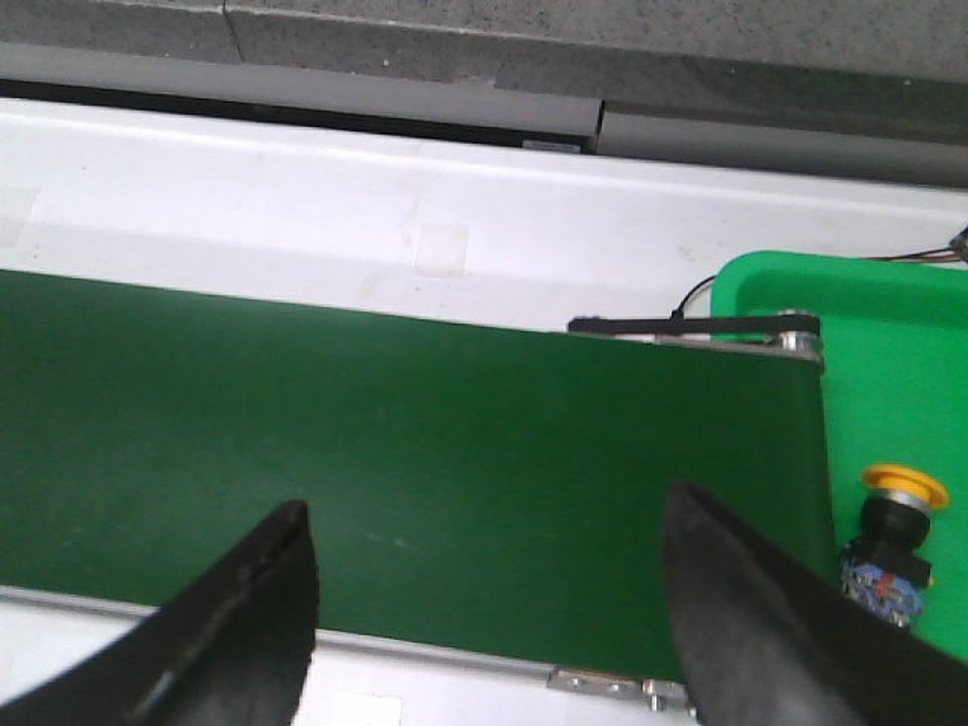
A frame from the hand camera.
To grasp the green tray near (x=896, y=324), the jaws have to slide right.
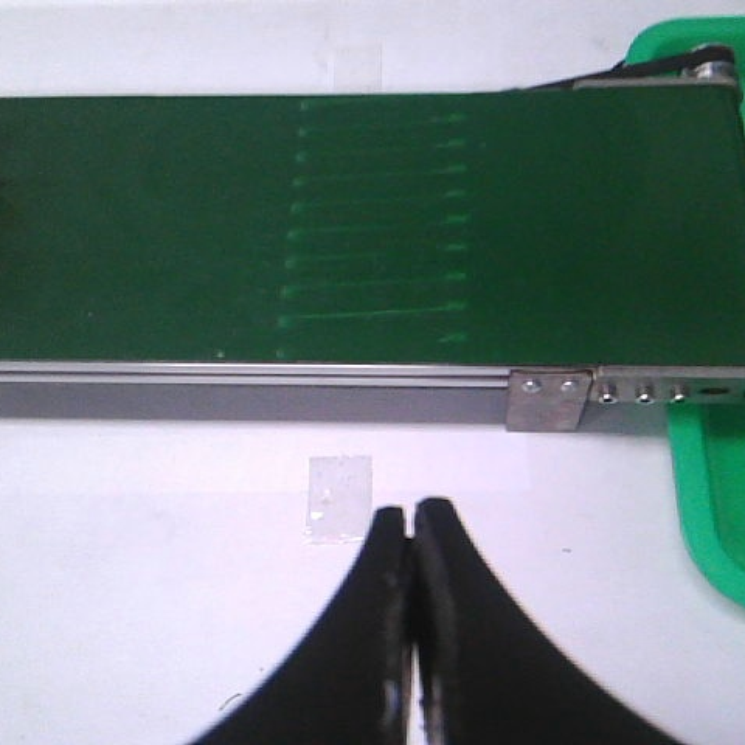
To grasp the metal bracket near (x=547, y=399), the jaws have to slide right.
